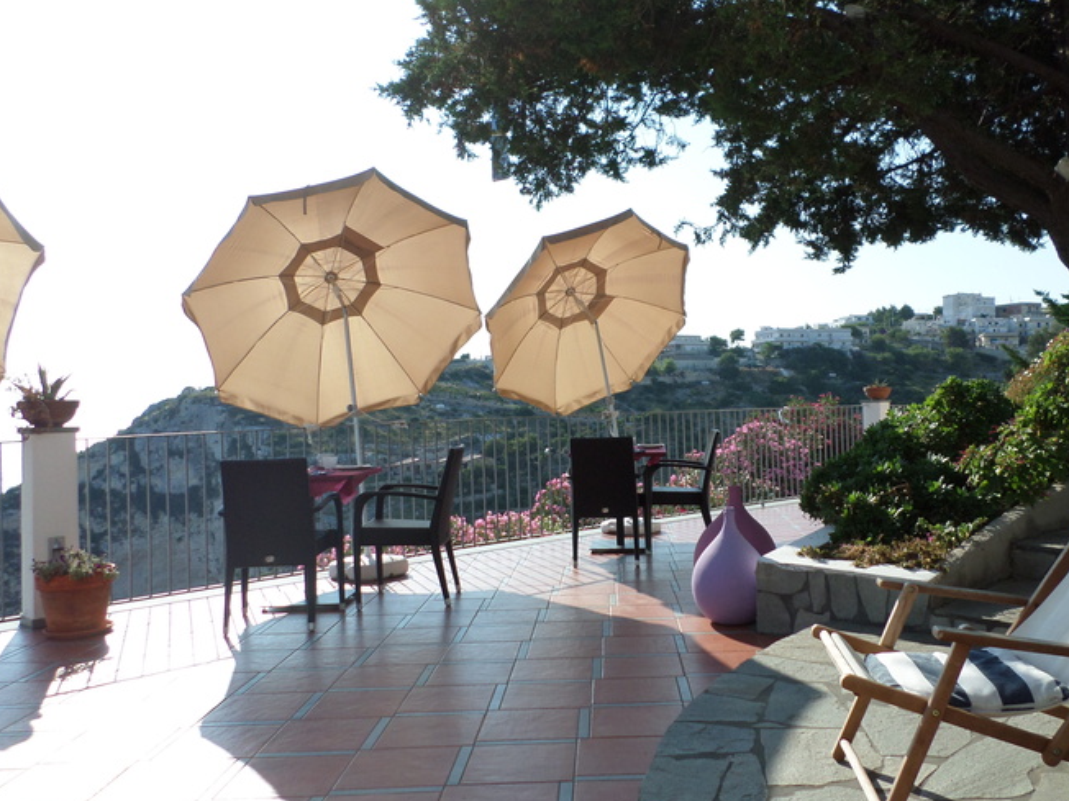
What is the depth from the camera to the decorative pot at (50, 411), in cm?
522.5
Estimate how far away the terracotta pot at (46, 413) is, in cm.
522.5
